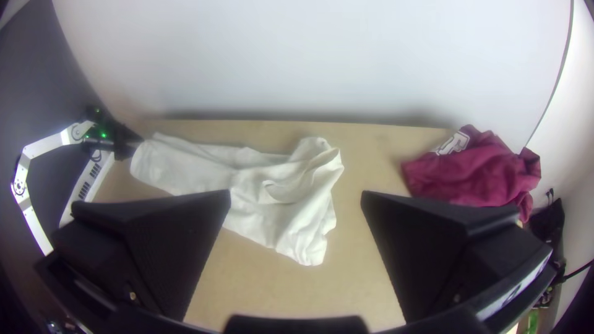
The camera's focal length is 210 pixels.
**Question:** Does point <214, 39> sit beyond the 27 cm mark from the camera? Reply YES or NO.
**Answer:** YES

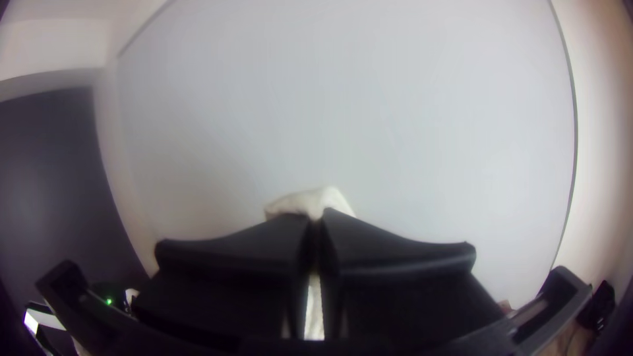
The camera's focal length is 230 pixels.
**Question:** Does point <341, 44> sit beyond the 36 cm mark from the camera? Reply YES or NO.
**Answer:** YES

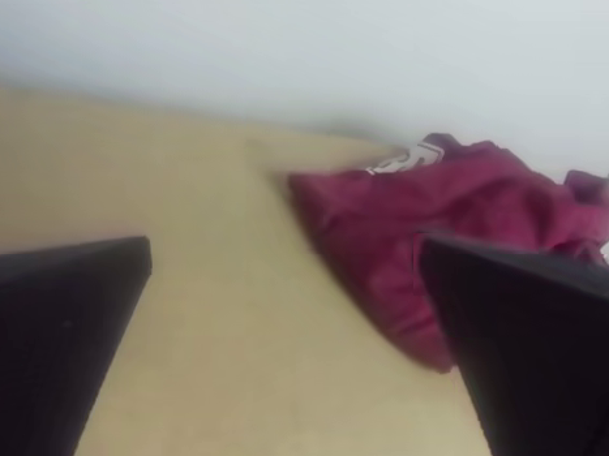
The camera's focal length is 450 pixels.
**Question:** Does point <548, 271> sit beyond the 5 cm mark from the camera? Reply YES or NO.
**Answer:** YES

